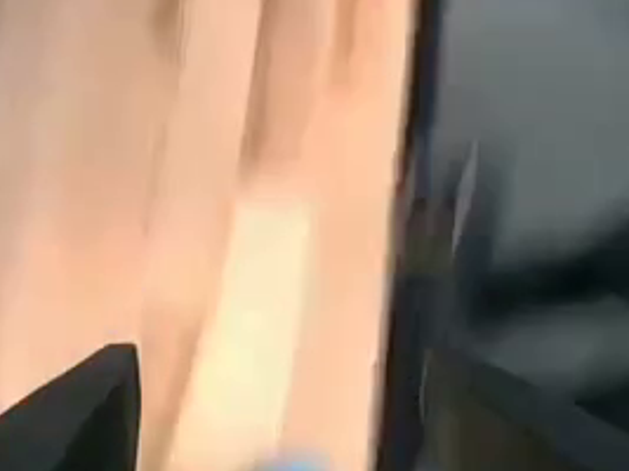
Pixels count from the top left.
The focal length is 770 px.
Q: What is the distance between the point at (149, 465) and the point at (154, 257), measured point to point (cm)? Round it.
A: 10
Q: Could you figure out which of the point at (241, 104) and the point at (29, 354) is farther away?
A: point at (241, 104)
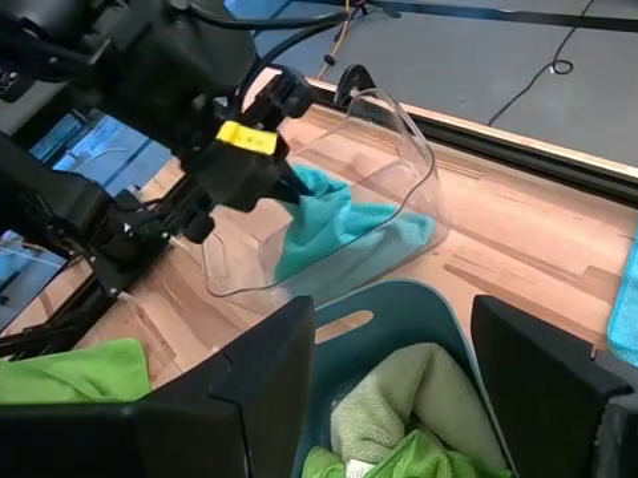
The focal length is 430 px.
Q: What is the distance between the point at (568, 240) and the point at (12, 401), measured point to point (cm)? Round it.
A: 60
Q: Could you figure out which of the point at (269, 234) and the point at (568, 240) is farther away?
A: point at (269, 234)
